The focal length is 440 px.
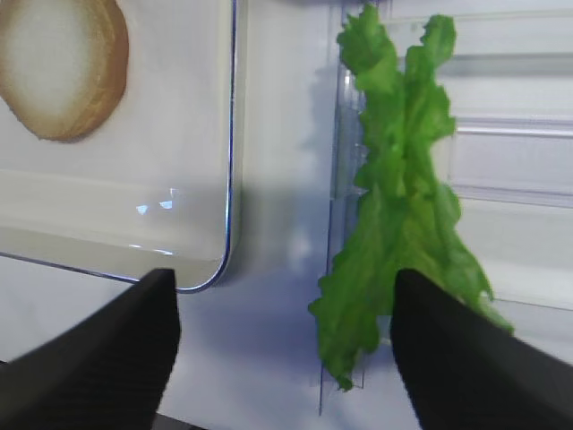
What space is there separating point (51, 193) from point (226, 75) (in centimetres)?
14.7

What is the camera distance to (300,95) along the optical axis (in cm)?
21.6

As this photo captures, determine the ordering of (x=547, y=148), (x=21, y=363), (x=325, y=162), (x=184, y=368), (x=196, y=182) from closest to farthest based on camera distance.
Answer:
(x=21, y=363)
(x=547, y=148)
(x=325, y=162)
(x=196, y=182)
(x=184, y=368)

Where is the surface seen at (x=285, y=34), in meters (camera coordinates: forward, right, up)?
(0.215, -0.002, 0.082)

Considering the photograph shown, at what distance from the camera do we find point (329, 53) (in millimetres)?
208

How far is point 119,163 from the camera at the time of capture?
0.854 feet

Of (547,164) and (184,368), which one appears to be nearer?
(547,164)

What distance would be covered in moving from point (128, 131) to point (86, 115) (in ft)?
0.08

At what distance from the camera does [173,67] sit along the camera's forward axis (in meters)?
0.24

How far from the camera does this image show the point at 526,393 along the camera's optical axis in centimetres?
6.1

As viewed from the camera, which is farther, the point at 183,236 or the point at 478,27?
the point at 183,236

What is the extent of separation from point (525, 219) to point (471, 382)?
131 mm

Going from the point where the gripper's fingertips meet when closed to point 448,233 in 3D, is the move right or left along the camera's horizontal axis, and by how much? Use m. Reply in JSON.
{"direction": "right", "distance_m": 0.035}

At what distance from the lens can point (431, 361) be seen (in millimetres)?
95

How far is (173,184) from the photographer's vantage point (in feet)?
0.81

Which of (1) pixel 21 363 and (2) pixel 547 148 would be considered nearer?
(1) pixel 21 363

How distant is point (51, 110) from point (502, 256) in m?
0.25

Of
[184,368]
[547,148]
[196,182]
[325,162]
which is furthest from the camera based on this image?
[184,368]

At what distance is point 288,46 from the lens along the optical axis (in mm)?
215

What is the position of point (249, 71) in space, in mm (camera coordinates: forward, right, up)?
(224, -20, 67)

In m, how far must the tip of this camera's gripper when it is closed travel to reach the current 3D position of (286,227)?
0.11

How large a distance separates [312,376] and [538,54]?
184 mm

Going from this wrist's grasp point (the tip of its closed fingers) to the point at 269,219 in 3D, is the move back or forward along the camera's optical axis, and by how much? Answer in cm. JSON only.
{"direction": "forward", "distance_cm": 10.9}

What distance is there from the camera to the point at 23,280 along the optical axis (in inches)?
12.14

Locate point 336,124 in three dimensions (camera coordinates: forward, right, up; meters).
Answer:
(0.211, 0.023, 0.037)

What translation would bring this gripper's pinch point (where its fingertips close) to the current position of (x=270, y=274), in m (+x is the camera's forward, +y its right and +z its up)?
(0.112, -0.009, -0.014)

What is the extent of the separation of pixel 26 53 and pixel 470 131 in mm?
244
